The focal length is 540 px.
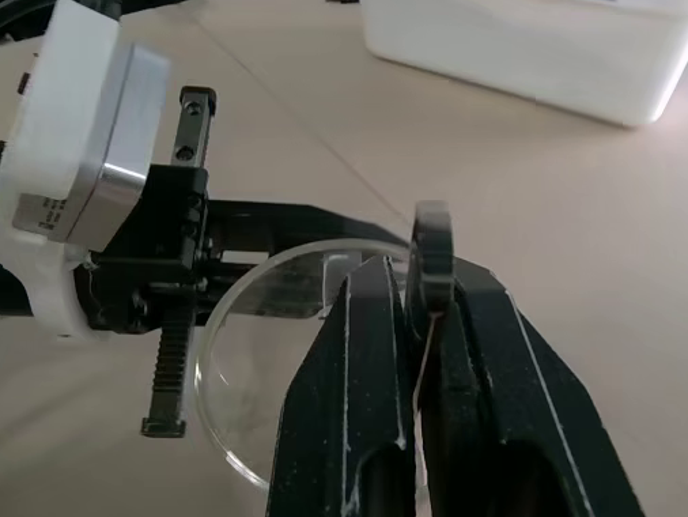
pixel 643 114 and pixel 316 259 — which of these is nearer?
pixel 316 259

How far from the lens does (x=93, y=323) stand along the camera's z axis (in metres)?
0.170

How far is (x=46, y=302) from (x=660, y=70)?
0.367 metres

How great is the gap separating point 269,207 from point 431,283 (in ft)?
0.409

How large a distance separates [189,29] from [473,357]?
54.7cm

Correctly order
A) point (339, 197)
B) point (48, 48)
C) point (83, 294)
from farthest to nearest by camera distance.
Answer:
point (339, 197)
point (83, 294)
point (48, 48)

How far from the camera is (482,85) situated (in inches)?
16.21

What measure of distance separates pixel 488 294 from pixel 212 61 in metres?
0.457

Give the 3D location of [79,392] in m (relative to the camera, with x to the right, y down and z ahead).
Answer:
(-0.118, 0.059, 0.241)

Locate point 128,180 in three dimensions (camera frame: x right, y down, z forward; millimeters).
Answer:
(-48, -17, 118)

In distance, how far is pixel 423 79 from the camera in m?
0.427

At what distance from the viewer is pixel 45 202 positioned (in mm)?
115

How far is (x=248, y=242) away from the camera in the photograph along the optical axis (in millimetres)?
186

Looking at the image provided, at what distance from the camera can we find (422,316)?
68mm

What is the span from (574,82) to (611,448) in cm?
36.2

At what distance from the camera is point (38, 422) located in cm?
23.3

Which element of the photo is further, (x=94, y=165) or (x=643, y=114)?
(x=643, y=114)

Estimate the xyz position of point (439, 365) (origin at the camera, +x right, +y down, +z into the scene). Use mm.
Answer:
(12, 13, 67)

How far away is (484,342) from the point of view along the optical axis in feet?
0.219

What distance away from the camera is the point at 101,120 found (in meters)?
0.114

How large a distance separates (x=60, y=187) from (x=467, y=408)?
9.4 centimetres

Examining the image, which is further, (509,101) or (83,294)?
(509,101)

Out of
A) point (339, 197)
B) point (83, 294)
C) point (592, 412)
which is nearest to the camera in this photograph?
point (592, 412)
